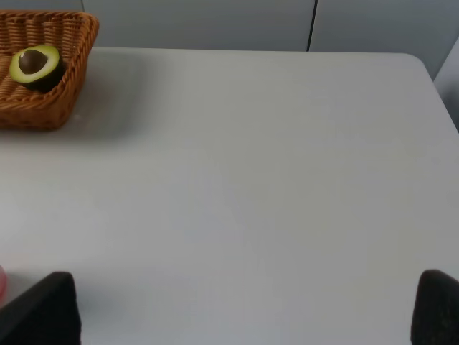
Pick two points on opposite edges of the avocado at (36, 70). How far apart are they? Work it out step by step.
Actual size ≈ 5.7 cm
Endpoints: (36, 46), (36, 90)
Size in pixels = 90 - 46 = 44 px
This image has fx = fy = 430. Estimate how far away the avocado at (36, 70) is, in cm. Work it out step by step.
Depth = focal length * actual size / size in pixels = 430 * 5.7 / 44 = 55.7 cm
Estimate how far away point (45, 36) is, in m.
0.611
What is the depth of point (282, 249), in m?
0.432
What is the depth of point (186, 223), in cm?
45.0
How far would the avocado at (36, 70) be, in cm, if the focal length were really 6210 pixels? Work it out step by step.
Depth = focal length * actual size / size in pixels = 6210 * 5.7 / 44 = 804.5 cm
